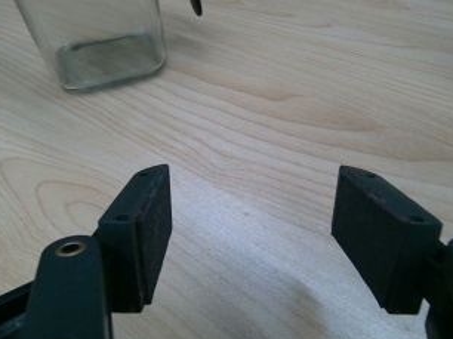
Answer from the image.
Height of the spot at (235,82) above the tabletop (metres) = 0.00
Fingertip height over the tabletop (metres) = 0.03
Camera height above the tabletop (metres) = 0.12
